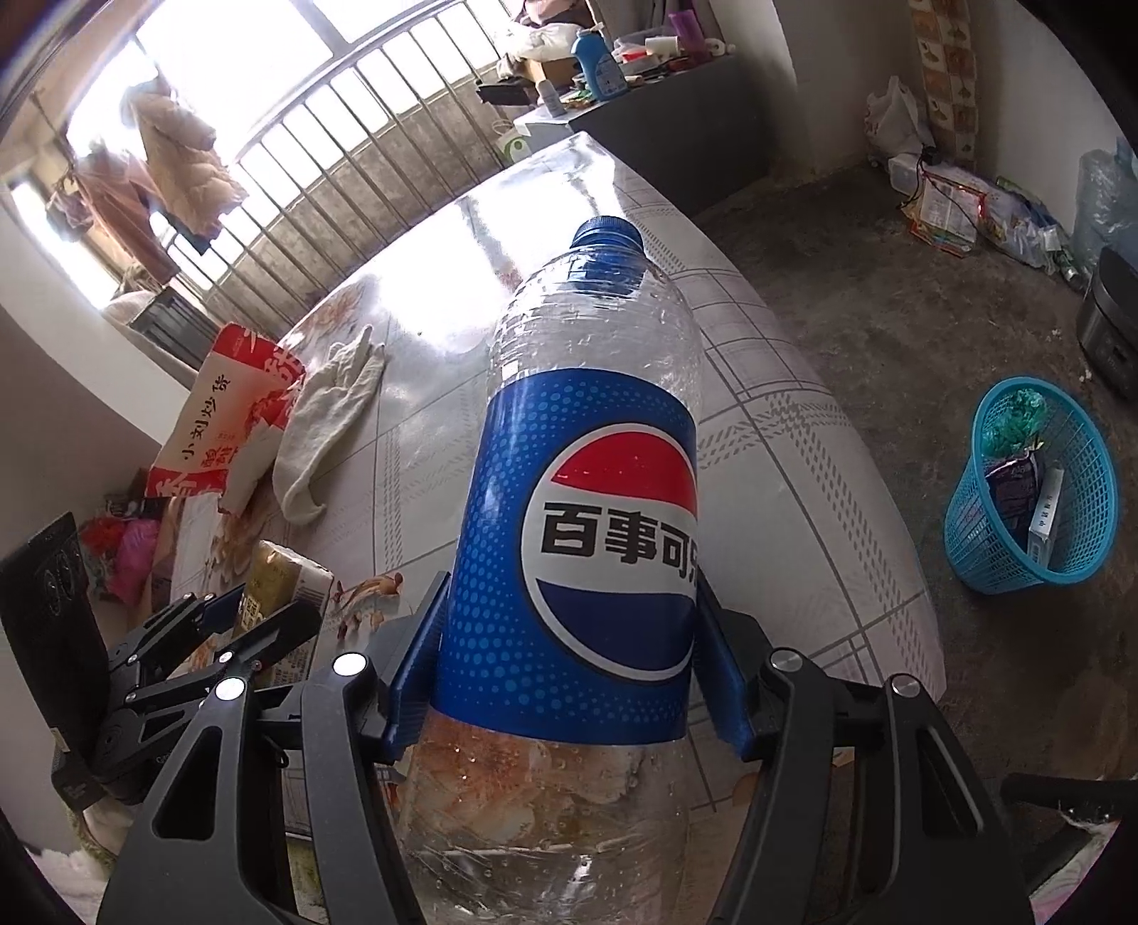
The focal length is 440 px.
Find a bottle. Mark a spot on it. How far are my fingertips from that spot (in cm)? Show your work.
Where the fingertips would meet: at (568, 591), depth ≈ 12.9 cm
Bottle: at (543, 801), depth ≈ 12.5 cm
Ahead = object depth - fingertip depth = 12.5 - 12.9 = -0.4 cm
Right of the fingertips ≈ -0.9 cm
Down from the fingertips ≈ 8.3 cm
Straight-line distance = sqrt(ahead^2 + right^2 + down^2) = sqrt((-0.4)^2 + (-0.9)^2 + 8.3^2) = 8.4 cm
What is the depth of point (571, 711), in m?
0.077
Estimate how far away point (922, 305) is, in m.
0.615
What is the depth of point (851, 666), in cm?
10.6
